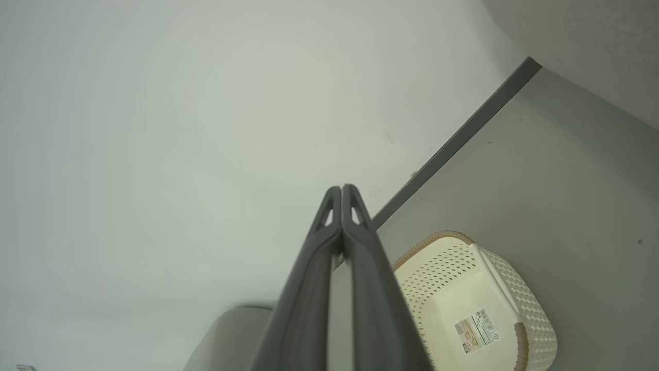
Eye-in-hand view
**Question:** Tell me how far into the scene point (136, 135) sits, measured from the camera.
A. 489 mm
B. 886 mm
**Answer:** A. 489 mm

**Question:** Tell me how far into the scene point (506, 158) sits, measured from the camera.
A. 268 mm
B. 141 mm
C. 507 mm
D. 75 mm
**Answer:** C. 507 mm

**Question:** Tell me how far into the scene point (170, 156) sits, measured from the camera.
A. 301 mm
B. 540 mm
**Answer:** B. 540 mm

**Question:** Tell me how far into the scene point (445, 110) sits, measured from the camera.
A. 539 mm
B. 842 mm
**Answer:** A. 539 mm

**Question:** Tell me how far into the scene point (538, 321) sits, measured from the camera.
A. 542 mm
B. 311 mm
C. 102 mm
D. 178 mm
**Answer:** B. 311 mm

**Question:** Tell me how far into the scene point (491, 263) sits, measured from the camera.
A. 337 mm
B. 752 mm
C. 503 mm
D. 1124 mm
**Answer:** A. 337 mm

